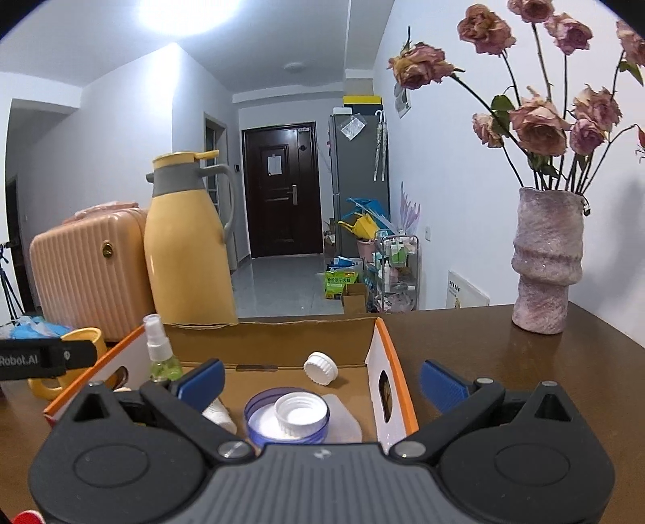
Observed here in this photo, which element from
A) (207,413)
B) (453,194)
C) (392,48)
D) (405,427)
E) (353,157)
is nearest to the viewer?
(405,427)

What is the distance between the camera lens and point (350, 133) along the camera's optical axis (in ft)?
8.698

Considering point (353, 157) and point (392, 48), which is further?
point (353, 157)

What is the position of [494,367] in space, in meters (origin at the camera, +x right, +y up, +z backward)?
(0.232, -0.104, -0.351)

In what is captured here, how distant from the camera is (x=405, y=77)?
0.269m

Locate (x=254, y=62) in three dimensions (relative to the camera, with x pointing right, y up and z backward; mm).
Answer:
(-843, 2777, -2795)

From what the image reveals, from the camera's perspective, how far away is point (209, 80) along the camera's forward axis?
9.470 feet

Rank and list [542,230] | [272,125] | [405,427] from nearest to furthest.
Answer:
[405,427] → [542,230] → [272,125]

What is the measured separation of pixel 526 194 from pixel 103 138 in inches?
136.49

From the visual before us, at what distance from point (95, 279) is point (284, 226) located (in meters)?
4.331

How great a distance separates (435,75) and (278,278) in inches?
137.80

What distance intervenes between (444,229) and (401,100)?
3.741 ft

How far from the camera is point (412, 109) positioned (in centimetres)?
171.1

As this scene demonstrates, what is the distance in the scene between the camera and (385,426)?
243mm

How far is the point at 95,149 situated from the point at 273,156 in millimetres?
2731

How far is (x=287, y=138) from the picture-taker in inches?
166.24

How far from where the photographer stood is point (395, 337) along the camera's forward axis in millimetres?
462

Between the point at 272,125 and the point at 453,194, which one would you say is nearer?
the point at 453,194

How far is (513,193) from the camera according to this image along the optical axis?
0.792 m

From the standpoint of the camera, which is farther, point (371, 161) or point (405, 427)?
point (371, 161)

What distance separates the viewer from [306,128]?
416.0cm

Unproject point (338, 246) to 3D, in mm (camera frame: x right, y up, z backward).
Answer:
(158, 459, -3095)

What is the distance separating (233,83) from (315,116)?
4.501ft
